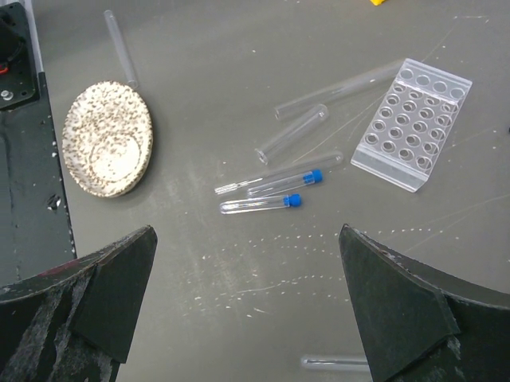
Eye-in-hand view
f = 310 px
Vertical direction only, in the image: which way is the long thin tube at [378, 76] from the speckled plate at [107, 135], up or down?

up

Can you say whether moving the gripper left would take it away from the long thin tube at [378, 76]? Yes or no?

Yes.

Which way across the photo must the speckled plate at [107, 135] be dragged so that it reaches the long thin tube at [378, 76]? Answer right or left.

right

In this image, would the speckled plate at [107, 135] be right or left of the wider test tube at [317, 114]?

left

